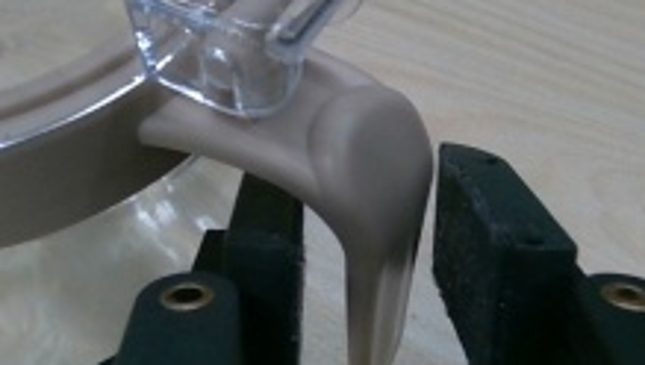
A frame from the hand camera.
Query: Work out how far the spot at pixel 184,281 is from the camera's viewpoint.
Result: 7.3 cm
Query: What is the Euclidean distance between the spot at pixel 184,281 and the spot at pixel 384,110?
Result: 3.6 cm
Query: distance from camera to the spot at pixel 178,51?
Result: 8.7 cm
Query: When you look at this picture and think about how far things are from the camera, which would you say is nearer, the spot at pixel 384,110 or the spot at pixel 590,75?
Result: the spot at pixel 384,110
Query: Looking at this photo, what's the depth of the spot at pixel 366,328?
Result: 9.5 cm
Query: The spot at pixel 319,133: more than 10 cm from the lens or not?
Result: no
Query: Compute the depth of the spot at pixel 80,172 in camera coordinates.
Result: 9.3 cm
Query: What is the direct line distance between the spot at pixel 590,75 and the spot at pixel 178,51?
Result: 15.7 cm
